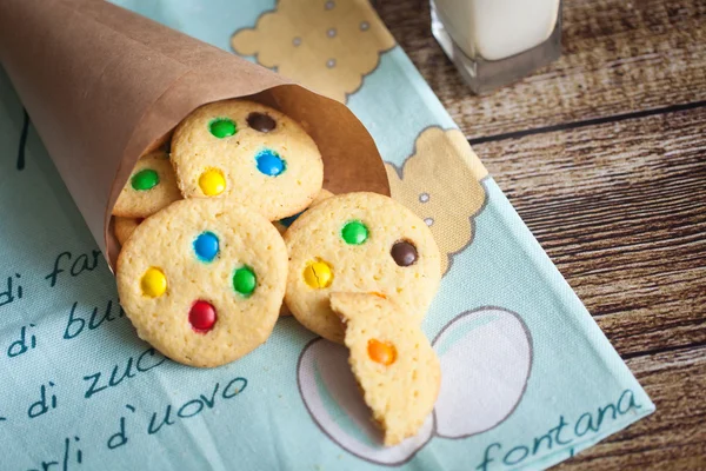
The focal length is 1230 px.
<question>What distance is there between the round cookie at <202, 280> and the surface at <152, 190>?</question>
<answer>Roughly 4.8 cm in a straight line.</answer>
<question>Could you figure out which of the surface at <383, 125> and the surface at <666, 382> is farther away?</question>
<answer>My answer is the surface at <383, 125>.</answer>
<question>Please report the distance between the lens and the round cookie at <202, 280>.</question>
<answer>Roughly 45.7 cm.</answer>
